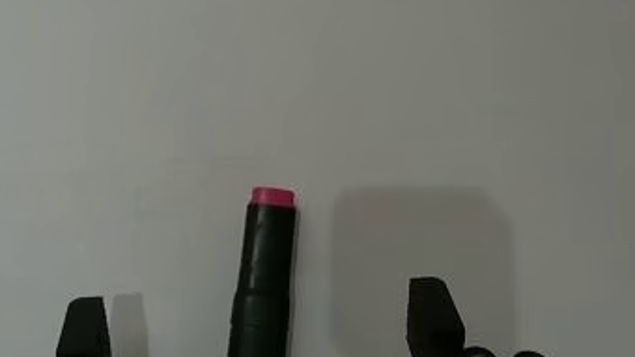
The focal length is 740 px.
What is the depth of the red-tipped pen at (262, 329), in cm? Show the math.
Actual size ≈ 1.7 cm
Endpoints: (230, 326), (291, 333)
Apparent size = √((291 - 230)² + (333 - 326)²) = 61 px
Depth = focal length · actual size / apparent size = 740 · 1.7 / 61 = 20.6 cm
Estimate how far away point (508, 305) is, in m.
0.221
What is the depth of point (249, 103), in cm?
23.1
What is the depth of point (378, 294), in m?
0.219
